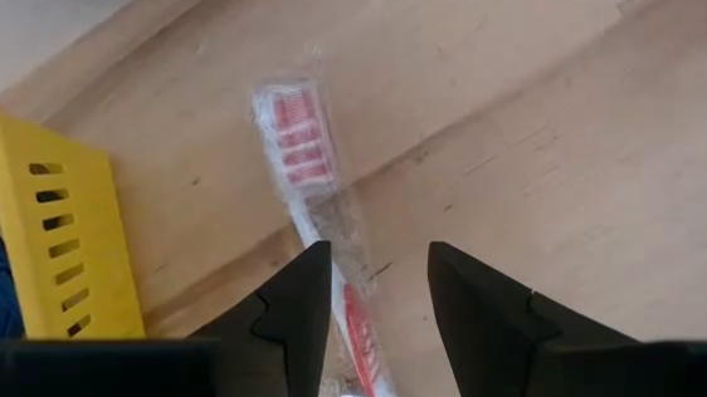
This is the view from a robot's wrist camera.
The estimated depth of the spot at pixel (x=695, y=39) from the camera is 13.2cm.
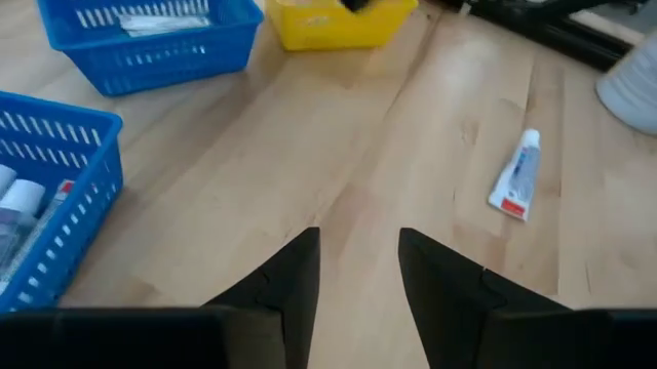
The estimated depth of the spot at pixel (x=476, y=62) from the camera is 41.4cm.
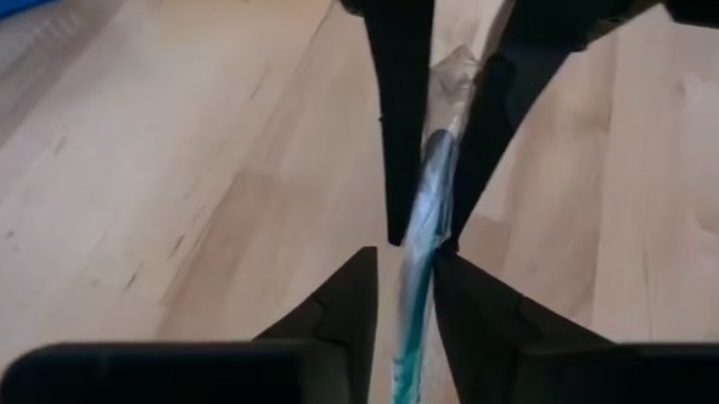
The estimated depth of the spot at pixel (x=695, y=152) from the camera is 23.1cm.
